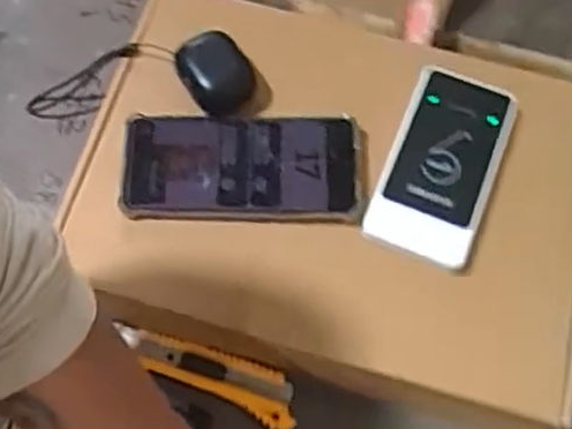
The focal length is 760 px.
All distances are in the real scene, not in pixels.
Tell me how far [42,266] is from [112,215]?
187 millimetres

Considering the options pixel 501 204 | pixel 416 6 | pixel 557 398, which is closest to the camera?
pixel 557 398

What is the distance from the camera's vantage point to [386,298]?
0.508m

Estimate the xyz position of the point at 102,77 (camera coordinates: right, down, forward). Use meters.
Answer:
(-0.149, -0.111, 0.613)

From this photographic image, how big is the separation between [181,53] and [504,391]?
0.314m

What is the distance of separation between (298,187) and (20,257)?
0.230m

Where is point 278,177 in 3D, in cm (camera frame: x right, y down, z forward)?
(-0.5, -2.6, 52.2)

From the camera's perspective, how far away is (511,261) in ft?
1.730

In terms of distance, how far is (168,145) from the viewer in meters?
0.530

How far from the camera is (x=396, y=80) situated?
576 mm

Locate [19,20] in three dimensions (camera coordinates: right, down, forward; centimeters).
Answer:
(-54.4, -39.6, 153.6)

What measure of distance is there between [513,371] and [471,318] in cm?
4.2

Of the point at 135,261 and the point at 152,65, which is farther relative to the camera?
the point at 152,65

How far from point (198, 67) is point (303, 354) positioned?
0.217 metres

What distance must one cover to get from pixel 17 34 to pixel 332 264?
1231 millimetres

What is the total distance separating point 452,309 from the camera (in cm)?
50.6

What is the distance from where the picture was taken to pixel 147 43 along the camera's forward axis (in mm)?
557

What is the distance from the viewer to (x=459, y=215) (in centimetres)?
51.9

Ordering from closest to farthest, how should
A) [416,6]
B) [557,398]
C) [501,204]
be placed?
[557,398], [501,204], [416,6]

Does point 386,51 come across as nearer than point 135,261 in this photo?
No

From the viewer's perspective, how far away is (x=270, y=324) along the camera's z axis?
501mm

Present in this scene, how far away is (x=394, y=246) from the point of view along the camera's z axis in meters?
0.518
